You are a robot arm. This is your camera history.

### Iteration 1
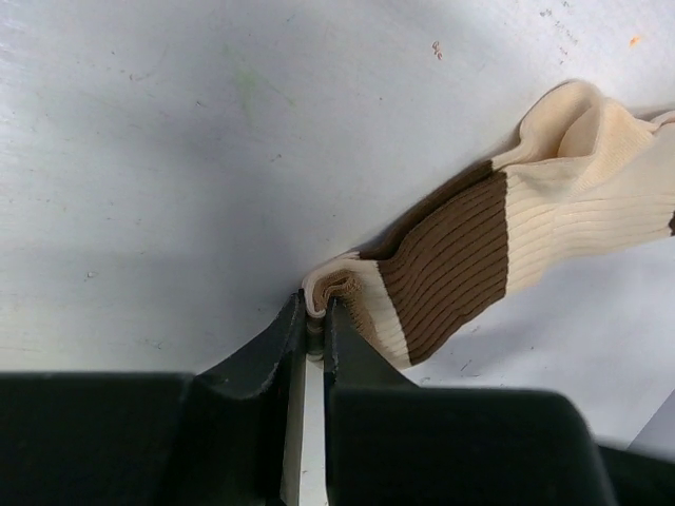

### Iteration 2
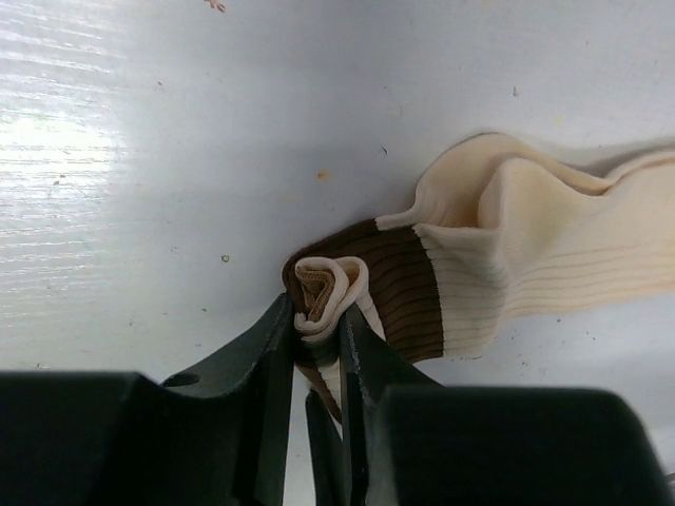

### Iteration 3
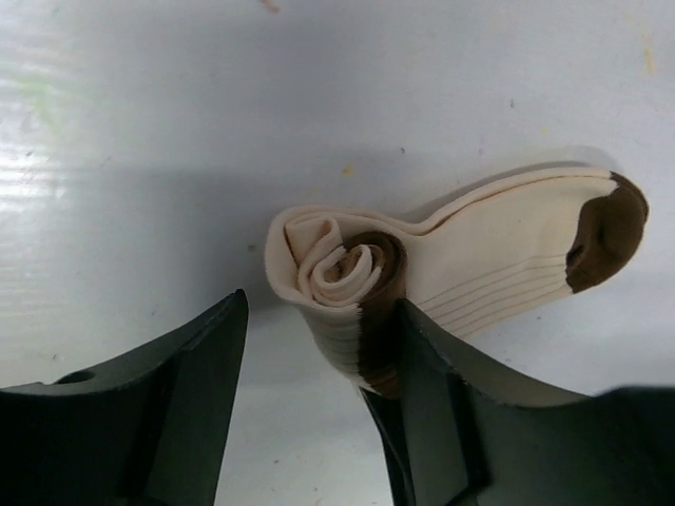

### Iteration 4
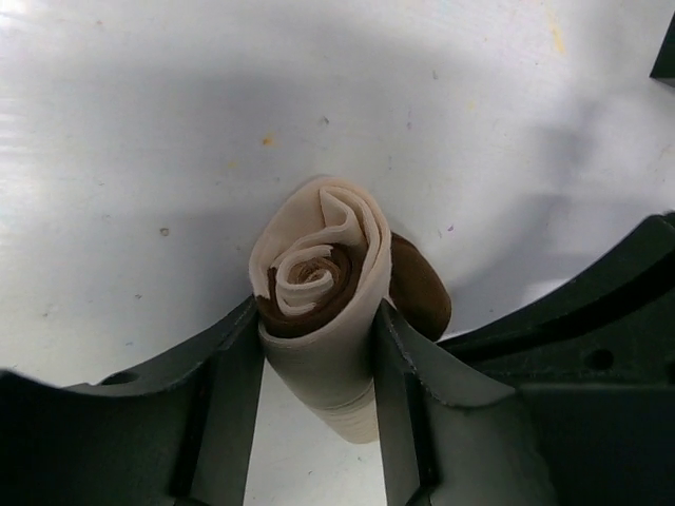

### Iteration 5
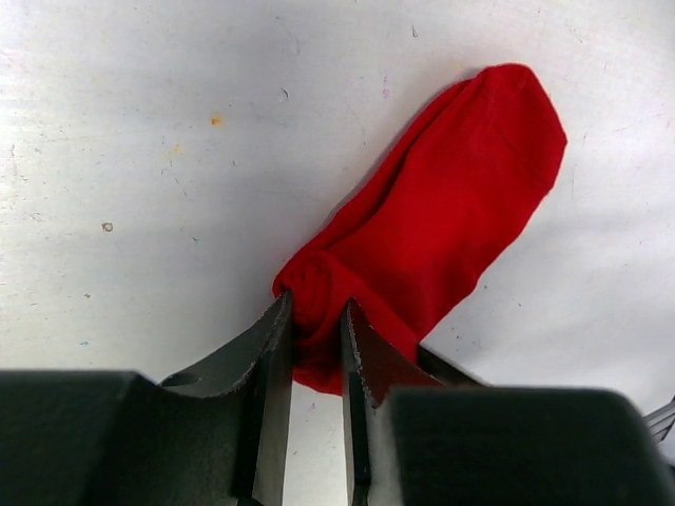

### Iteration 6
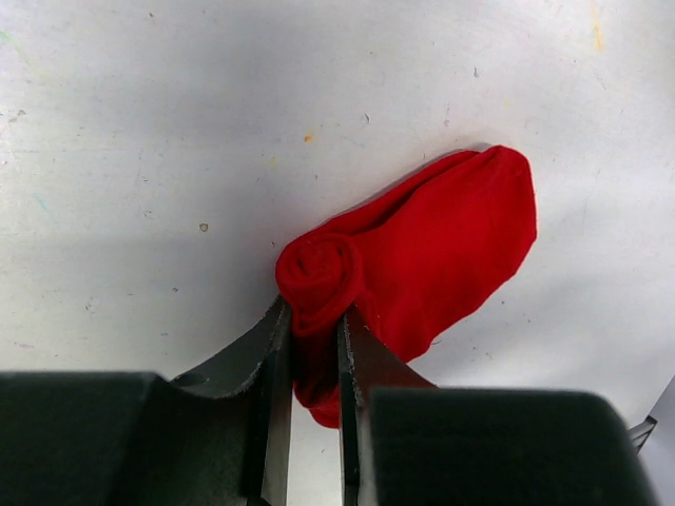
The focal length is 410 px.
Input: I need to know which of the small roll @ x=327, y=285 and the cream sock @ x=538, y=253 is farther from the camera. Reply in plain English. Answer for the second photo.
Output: The farther one is the cream sock.
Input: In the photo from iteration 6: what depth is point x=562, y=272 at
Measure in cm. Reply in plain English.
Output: Estimated at 25.3cm.
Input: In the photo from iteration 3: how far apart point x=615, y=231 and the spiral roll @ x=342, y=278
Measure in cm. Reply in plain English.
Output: roughly 14.5cm
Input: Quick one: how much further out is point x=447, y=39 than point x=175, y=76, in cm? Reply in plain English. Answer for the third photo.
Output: It's 2.4cm farther away.
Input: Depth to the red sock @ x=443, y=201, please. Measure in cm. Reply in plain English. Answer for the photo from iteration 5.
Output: Its depth is about 16.5cm.
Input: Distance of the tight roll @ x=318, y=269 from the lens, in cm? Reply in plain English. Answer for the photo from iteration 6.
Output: 13.8cm or so.
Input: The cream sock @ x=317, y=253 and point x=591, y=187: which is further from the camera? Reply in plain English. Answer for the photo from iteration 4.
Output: Probably point x=591, y=187.
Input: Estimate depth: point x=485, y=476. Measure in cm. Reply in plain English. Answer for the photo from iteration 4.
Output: About 4.4cm.
